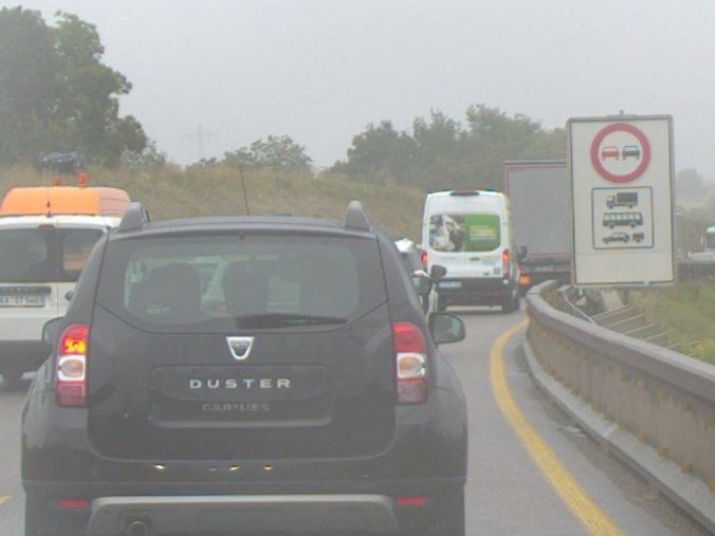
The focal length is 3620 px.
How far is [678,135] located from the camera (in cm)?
4293

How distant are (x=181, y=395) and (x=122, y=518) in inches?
20.8

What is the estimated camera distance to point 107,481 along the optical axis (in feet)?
46.1

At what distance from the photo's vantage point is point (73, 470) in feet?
46.1

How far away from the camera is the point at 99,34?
13950 millimetres

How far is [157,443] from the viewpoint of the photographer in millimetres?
14015

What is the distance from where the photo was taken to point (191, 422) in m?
13.8

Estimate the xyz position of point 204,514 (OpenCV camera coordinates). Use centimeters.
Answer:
(-59, 94, 1396)

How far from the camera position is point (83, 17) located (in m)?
14.0

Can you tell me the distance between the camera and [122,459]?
1409cm

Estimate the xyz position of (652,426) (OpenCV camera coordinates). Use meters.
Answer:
(1.95, 1.04, 23.95)

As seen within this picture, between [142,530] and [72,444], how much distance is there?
0.43 m

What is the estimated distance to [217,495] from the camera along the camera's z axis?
14100mm

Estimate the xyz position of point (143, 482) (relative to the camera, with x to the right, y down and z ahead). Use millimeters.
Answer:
(-833, 828, 14043)
